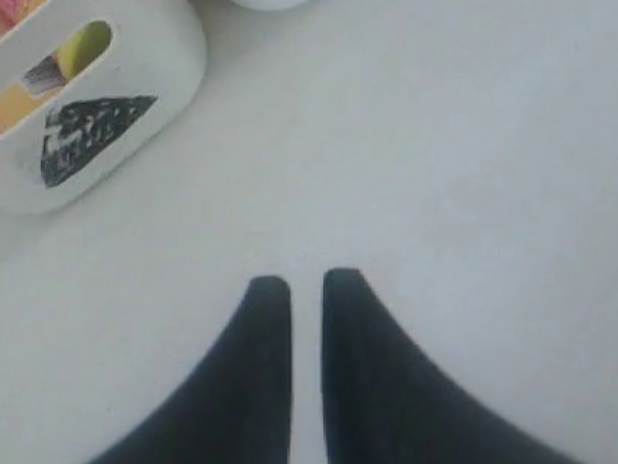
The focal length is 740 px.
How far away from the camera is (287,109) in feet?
1.370

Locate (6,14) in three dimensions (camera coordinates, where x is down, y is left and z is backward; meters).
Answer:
(-0.117, 0.162, -0.390)

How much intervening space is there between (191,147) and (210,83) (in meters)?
0.041

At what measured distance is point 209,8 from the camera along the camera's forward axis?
0.449 meters

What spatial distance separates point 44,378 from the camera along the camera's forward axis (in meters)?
0.402

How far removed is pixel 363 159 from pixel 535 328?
12.1 cm

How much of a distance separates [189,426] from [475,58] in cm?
36.1

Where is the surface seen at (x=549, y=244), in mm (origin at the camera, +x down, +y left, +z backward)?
(5, -117, -366)

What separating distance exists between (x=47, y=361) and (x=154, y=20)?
19.0 centimetres

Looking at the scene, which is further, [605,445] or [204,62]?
[204,62]

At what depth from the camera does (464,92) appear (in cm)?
39.8

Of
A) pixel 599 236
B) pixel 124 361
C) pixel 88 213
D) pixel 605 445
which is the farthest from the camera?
pixel 88 213

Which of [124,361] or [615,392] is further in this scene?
[124,361]

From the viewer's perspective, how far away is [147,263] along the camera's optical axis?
1.342ft

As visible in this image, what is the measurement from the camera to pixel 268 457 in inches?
2.73

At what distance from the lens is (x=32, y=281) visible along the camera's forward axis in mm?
420

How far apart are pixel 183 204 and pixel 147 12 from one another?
0.373 feet

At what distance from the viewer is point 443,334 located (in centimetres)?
36.5

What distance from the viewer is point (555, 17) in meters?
0.399

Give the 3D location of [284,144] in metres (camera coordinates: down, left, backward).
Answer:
(-0.049, 0.013, -0.412)

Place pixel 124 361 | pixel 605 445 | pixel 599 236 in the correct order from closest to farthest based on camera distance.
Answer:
1. pixel 605 445
2. pixel 599 236
3. pixel 124 361

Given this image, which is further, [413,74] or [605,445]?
[413,74]

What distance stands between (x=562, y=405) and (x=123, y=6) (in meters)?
0.266
